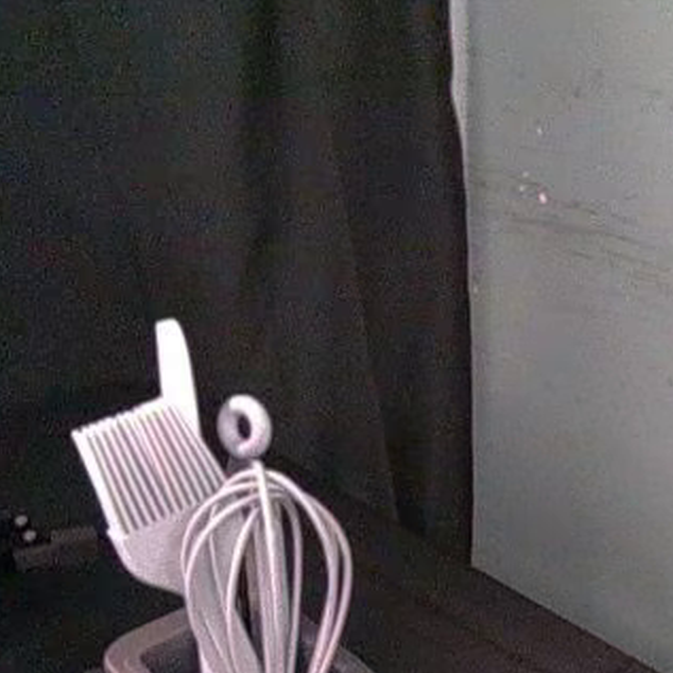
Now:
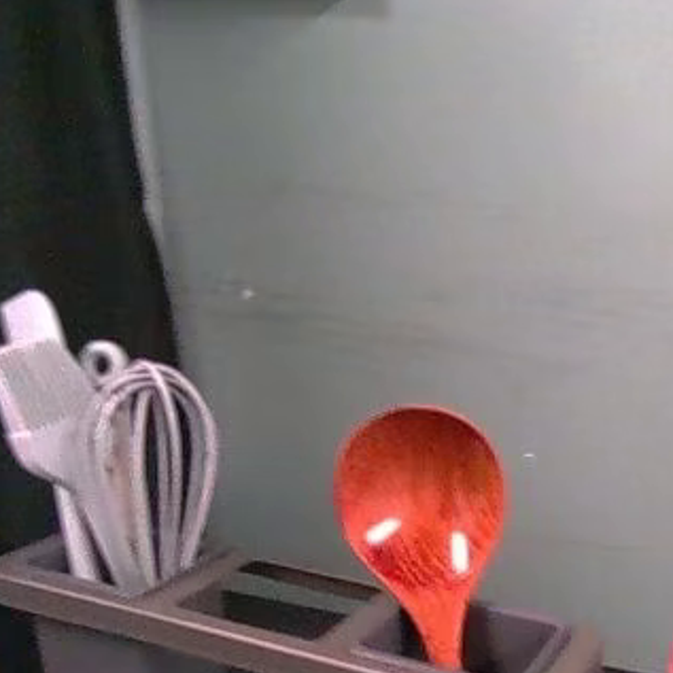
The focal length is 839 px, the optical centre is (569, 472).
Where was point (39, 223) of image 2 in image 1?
[343, 108]
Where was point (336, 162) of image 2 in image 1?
[659, 51]
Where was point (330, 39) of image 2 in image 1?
out of view
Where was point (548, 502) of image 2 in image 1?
out of view
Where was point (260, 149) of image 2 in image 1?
[576, 30]
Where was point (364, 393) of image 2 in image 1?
[650, 329]
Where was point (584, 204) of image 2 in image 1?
out of view
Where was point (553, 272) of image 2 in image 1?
out of view
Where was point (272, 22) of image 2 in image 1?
out of view
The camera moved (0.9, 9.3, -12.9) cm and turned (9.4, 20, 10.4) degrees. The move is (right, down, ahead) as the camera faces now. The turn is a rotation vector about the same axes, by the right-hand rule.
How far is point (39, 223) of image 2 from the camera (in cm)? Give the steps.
In image 1: (343, 108)
Lens distortion: too large to triangulate
Depth by eye ≈ 80.3 cm
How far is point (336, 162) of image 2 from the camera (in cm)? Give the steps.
In image 1: (659, 51)
Lens distortion: small
Corrected for the turn = (659, 51) rotated by (-9.4, -20, -10.4) degrees = (302, 217)
Shift in y = 217 - 162 = 55 px
Pixels from centre = 217 - 472 = -255 px
Depth = (focal length * move down - pixels from centre * move ahead) / shift = (839 * 9.3 - (-255) * (-12.9)) / 55 = (7802.7 - 3289.5) / 55 = 4513.2 / 55 = 82.1 cm
